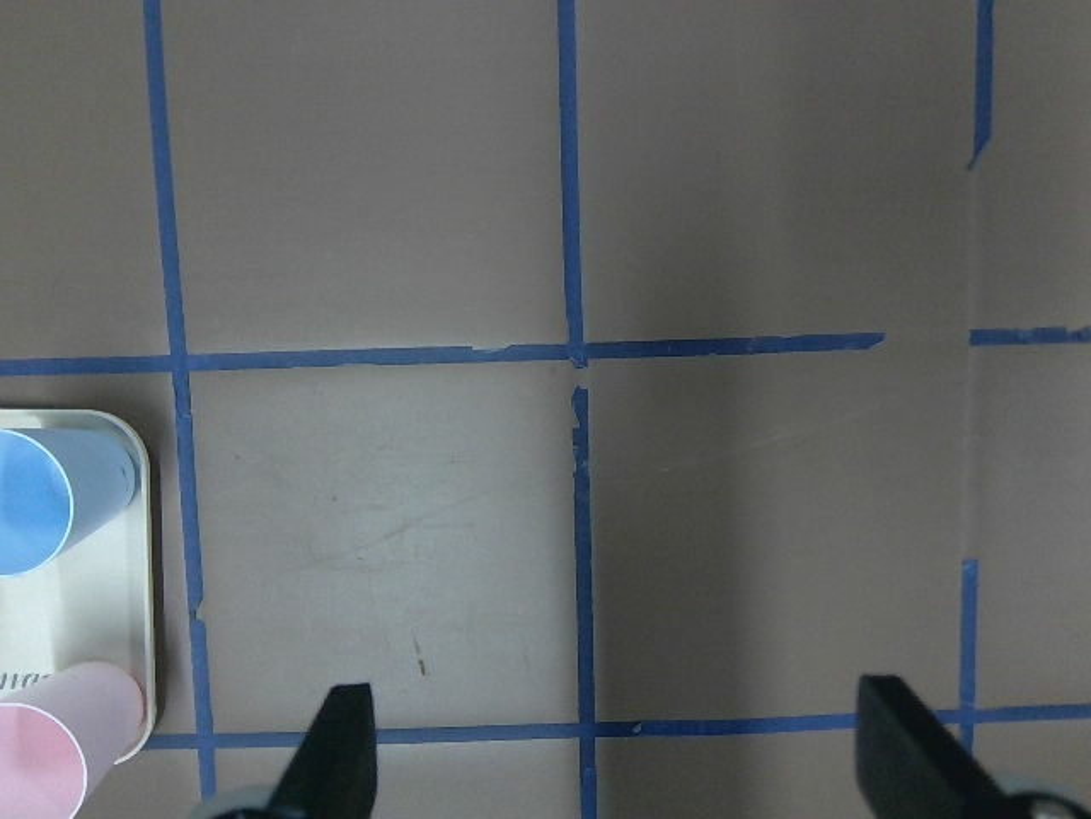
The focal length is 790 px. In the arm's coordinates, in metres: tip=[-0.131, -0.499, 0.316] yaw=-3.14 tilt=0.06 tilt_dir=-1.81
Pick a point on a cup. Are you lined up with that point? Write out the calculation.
Cup: at (65, 478)
Spot straight below the gripper: (567, 478)
Offset right in the picture ≈ -0.254 m
Offset up in the picture ≈ 0.017 m
Picture right, in the arm's axes = (cos(yaw), sin(yaw)) = (cos(-3.14), sin(-3.14)) = (-1.000, -0.002)
Picture up, in the arm's axes = (-sin(yaw), cos(yaw)) = (0.002, -1.000)
Move = offset right * picture right + offset up * picture up = -0.254 * (-1.000, -0.002) + 0.017 * (0.002, -1.000) = (0.254, -0.016) m
Target = tip + move = (-0.131, -0.499) + (0.254, -0.016) = (0.123, -0.515) m
Distance to move = sqrt(0.254^2 + (-0.016)^2) = 0.255 m
Lined up (within 0.02 m)? 0.255 >= 0.02, so no
